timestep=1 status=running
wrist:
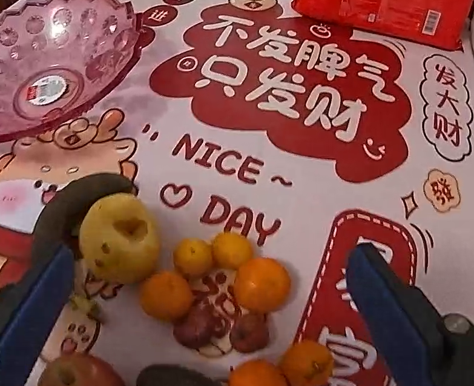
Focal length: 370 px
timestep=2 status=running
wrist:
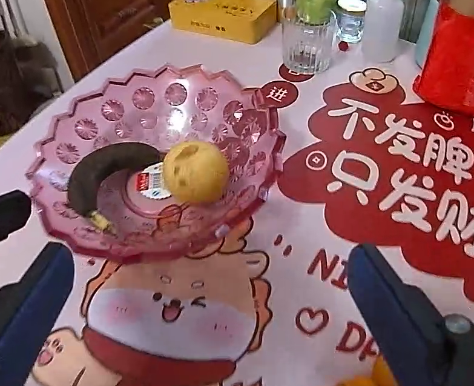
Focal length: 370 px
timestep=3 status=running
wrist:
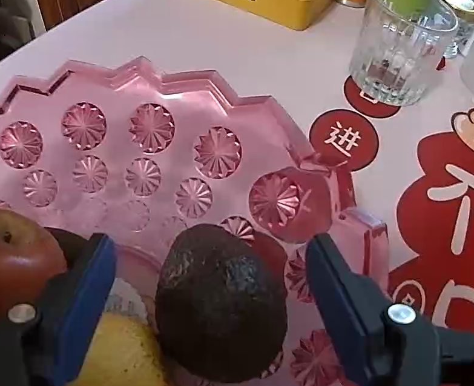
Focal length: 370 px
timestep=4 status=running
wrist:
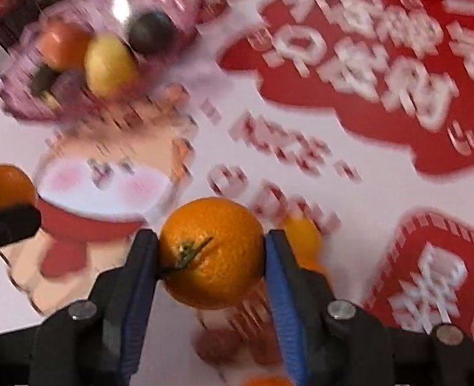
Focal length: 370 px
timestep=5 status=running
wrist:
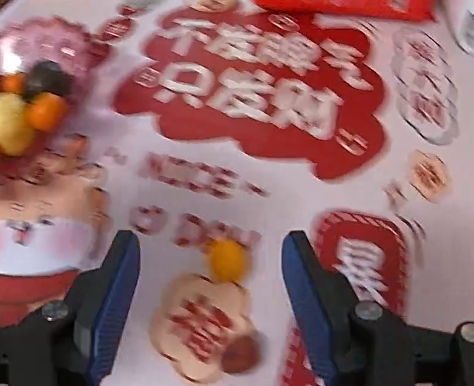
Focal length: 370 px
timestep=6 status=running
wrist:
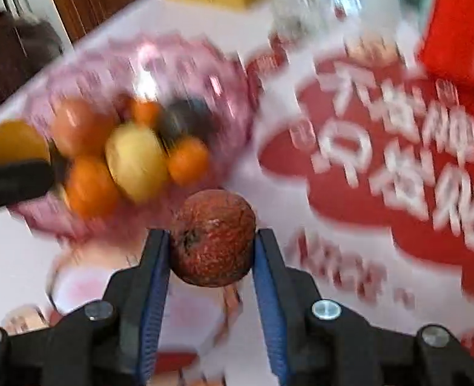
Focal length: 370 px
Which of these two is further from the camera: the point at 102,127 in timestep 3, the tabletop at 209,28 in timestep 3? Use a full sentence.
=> Between the tabletop at 209,28 in timestep 3 and the point at 102,127 in timestep 3, the one that lies farther from the camera is the tabletop at 209,28 in timestep 3.
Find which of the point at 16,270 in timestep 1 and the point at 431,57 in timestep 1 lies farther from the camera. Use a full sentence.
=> Comparing how far the point at 16,270 in timestep 1 and the point at 431,57 in timestep 1 are from the camera, the farther is the point at 431,57 in timestep 1.
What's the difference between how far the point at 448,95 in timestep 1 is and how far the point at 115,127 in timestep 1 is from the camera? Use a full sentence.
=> Measured from the camera, the point at 448,95 in timestep 1 sits behind the point at 115,127 in timestep 1 by 6.3 centimetres.
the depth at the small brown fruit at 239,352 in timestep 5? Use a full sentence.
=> The small brown fruit at 239,352 in timestep 5 sits 27.4 centimetres from the camera.
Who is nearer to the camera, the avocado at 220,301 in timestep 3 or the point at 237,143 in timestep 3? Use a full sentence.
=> Between the avocado at 220,301 in timestep 3 and the point at 237,143 in timestep 3, the lens is nearest to the avocado at 220,301 in timestep 3.
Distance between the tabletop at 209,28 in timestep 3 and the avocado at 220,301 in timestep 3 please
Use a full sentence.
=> A straight line from the tabletop at 209,28 in timestep 3 to the avocado at 220,301 in timestep 3 would be 28.3 centimetres long.
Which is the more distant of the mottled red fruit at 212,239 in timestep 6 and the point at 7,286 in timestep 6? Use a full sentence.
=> Ranking the mottled red fruit at 212,239 in timestep 6 and the point at 7,286 in timestep 6 by depth, the farther comes out as the point at 7,286 in timestep 6.
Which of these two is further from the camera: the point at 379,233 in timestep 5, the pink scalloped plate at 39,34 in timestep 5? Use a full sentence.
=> Checking the point at 379,233 in timestep 5 against the pink scalloped plate at 39,34 in timestep 5, the farther from the camera turns out to be the pink scalloped plate at 39,34 in timestep 5.
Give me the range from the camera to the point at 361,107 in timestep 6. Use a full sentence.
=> The distance from the camera to the point at 361,107 in timestep 6 is 41.0 centimetres.
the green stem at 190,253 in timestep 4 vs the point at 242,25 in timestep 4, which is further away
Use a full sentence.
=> Of the green stem at 190,253 in timestep 4 and the point at 242,25 in timestep 4, the one farther from the camera is the point at 242,25 in timestep 4.
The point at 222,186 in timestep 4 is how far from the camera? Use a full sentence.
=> In camera coordinates, the point at 222,186 in timestep 4 has a depth of 32.4 centimetres.
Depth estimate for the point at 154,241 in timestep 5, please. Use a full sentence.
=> The point at 154,241 in timestep 5 appears at a camera distance of 32.4 centimetres.
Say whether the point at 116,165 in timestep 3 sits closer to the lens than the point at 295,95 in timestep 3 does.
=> Yes.
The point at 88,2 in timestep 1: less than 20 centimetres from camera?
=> No.
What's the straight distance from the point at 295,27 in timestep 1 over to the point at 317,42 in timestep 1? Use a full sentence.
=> The distance of the point at 295,27 in timestep 1 from the point at 317,42 in timestep 1 is about 4.5 centimetres.
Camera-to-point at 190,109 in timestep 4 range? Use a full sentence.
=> From the lens, the point at 190,109 in timestep 4 is about 37.5 centimetres away.
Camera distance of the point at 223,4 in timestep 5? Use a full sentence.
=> The point at 223,4 in timestep 5 has a depth from the camera of 51.5 centimetres.
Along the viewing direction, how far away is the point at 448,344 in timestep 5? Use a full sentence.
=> The point at 448,344 in timestep 5 appears at a camera distance of 7.5 centimetres.
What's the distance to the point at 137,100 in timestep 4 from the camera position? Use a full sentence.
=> The distance between the lens and the point at 137,100 in timestep 4 is 39.8 centimetres.
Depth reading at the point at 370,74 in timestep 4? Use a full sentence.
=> The estimated depth of the point at 370,74 in timestep 4 from the camera is 35.1 centimetres.
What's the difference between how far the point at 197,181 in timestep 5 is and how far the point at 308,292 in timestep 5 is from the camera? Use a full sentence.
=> The additional distance from the camera to the point at 197,181 in timestep 5, beyond the point at 308,292 in timestep 5, is 25.9 centimetres.
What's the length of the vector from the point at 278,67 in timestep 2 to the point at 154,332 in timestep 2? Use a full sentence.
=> The point at 278,67 in timestep 2 and the point at 154,332 in timestep 2 sit about 41.9 centimetres from each other.
